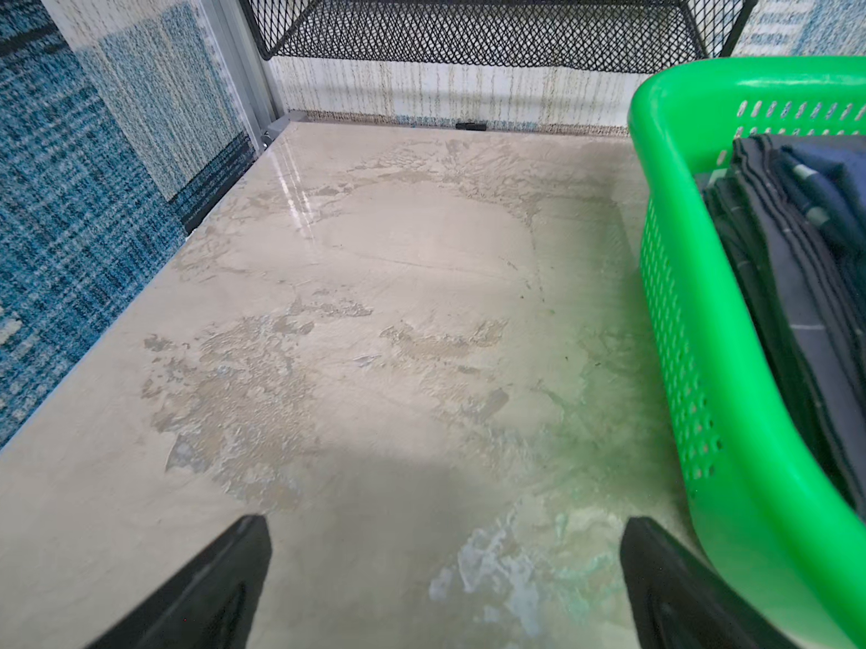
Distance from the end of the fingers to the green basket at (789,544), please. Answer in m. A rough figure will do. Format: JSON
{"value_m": 0.07}
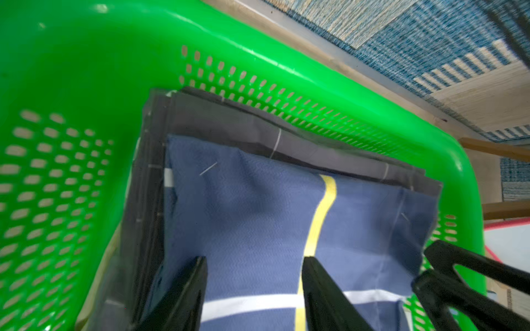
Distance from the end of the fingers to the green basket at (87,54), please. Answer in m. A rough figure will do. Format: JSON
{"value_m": 0.13}
